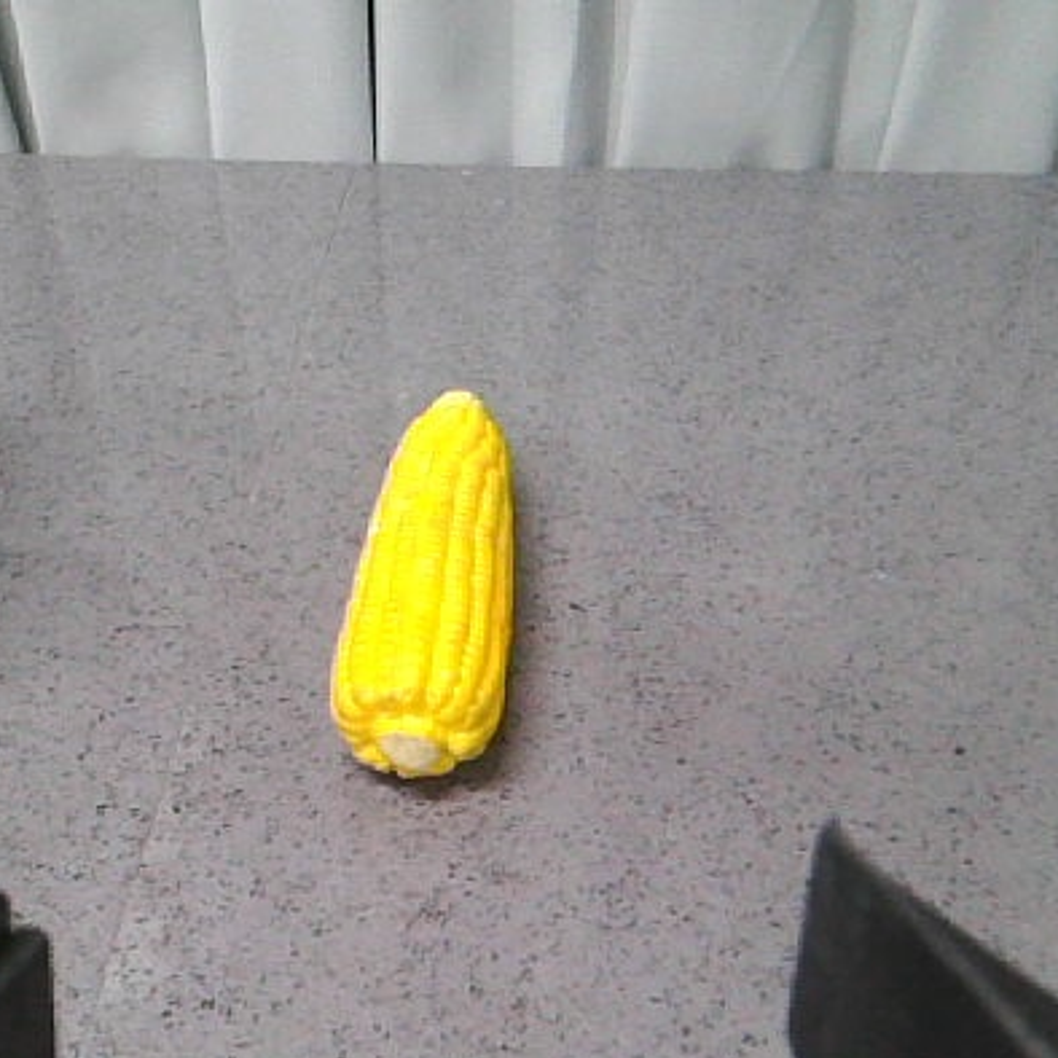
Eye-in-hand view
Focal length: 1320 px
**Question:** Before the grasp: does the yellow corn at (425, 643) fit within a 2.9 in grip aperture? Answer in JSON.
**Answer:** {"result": true}

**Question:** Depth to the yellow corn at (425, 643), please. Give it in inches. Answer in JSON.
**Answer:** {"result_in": 14.8}

